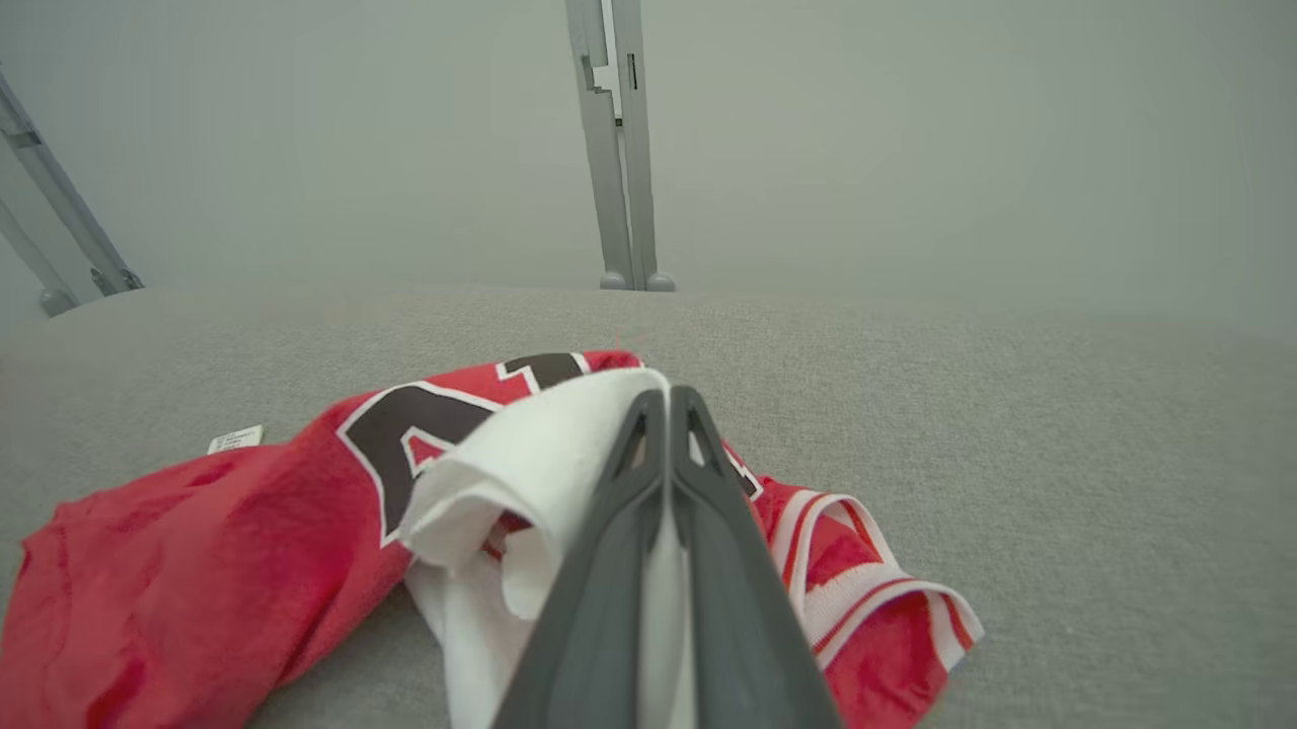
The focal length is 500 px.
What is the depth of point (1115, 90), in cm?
46.4
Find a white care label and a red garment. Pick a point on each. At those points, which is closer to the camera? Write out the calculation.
White care label: pixel (240, 438), depth ~ 25.8 cm
Red garment: pixel (209, 570), depth ~ 14.1 cm
Comparison: 14.1 < 25.8
Closer: red garment
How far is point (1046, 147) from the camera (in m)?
0.51
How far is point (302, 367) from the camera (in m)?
0.32
